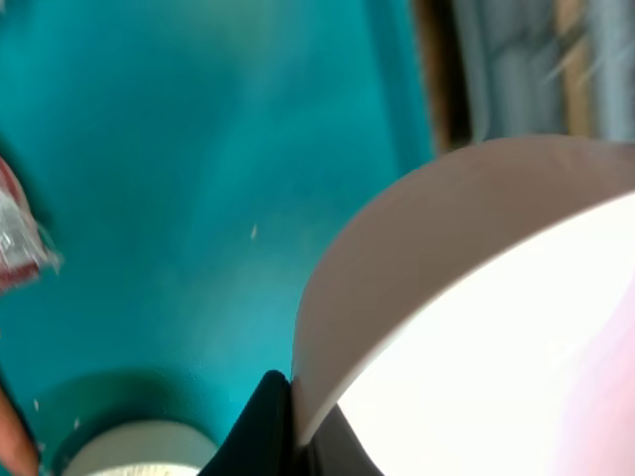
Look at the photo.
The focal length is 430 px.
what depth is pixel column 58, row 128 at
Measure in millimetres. Roughly 197 millimetres
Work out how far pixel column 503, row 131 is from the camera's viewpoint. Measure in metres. Roughly 0.207 metres
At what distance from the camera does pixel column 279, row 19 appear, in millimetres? Roughly 206 millimetres
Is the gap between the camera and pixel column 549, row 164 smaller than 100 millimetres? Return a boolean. True
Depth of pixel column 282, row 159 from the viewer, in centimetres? Roughly 23.1 centimetres
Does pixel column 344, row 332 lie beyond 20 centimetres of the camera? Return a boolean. False
